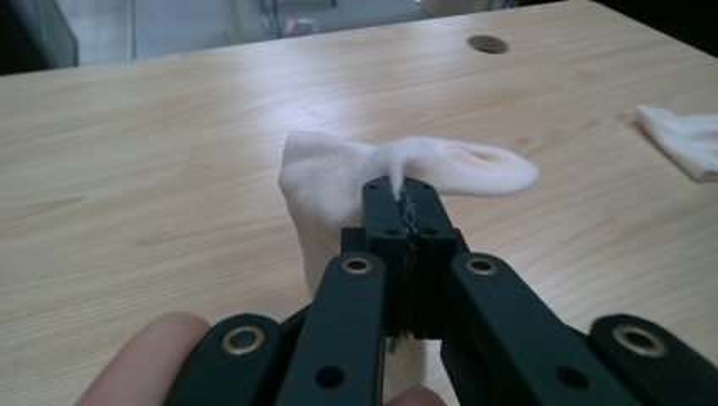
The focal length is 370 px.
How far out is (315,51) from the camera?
0.404 meters

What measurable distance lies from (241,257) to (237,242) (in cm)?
1.2

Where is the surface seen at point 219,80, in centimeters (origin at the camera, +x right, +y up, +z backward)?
(-13.5, 11.9, -35.3)

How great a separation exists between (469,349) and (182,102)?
1.093ft

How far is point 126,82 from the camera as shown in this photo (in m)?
0.344

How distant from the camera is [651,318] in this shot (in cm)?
21.1

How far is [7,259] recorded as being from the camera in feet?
0.700

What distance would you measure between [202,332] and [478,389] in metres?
0.050

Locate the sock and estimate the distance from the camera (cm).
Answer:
(331, 170), 13.3 cm

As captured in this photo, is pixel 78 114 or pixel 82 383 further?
pixel 78 114

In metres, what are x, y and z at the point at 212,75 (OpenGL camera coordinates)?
(-0.144, 0.125, -0.358)

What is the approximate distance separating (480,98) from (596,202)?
0.145 m

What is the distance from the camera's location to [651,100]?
14.69 inches

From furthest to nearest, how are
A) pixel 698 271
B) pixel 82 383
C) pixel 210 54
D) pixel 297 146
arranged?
1. pixel 210 54
2. pixel 698 271
3. pixel 82 383
4. pixel 297 146

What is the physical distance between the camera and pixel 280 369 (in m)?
0.061

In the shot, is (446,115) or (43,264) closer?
(43,264)

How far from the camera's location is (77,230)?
0.229 meters

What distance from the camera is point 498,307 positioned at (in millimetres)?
63
